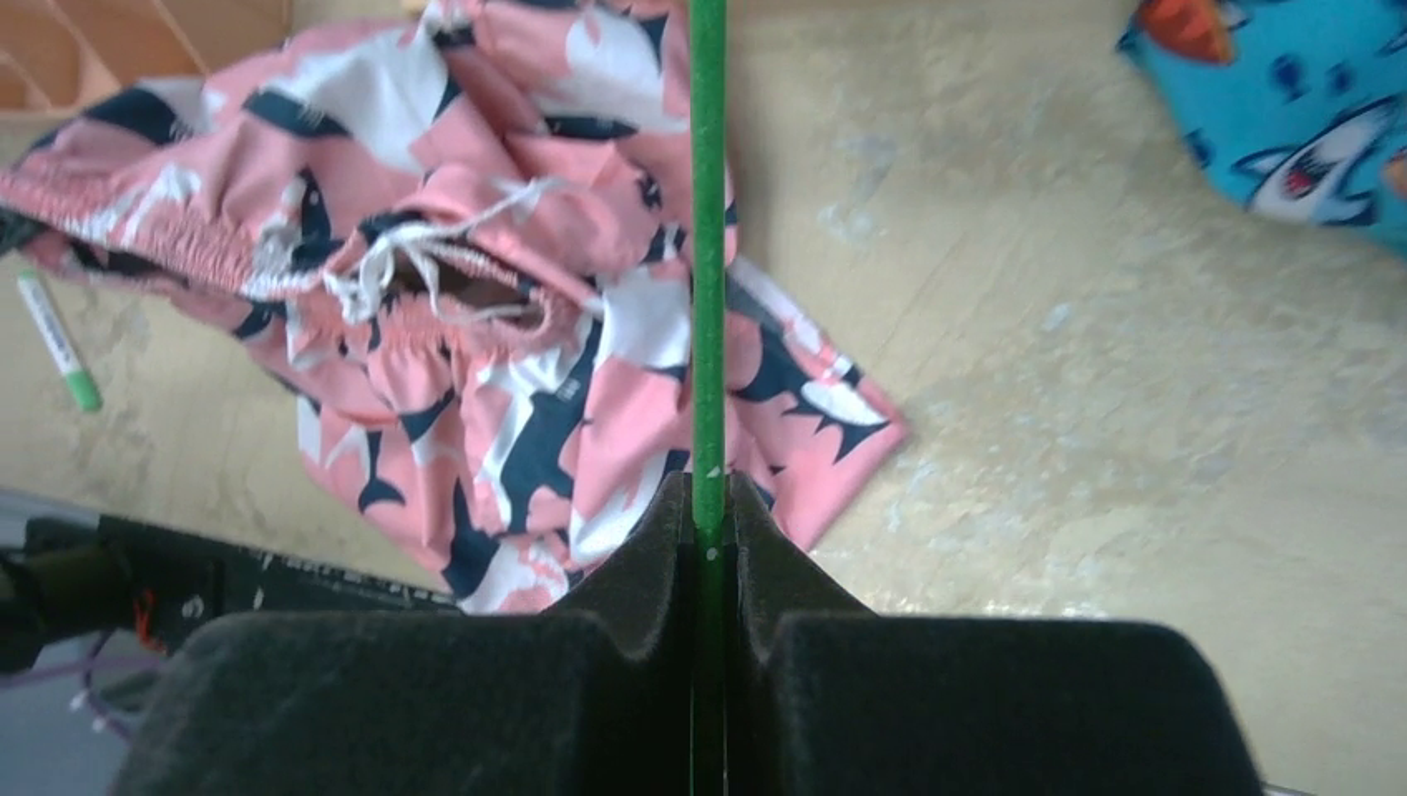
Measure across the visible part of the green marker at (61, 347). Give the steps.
True span ≈ 12.6 cm
Edges: (23, 273), (95, 412)
Span in the image = sqrt((95 - 23)^2 + (412 - 273)^2) = 157 px
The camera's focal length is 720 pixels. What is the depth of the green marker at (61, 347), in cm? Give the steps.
Distance from the camera = focal length * true span / span in the image = 720 * 12.6 / 157 = 57.8 cm
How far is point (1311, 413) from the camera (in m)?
0.32
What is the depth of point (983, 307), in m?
0.36
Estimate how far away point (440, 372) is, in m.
0.36
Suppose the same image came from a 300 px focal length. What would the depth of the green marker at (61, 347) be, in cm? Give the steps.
Distance from the camera = focal length * true span / span in the image = 300 * 12.6 / 157 = 24.1 cm
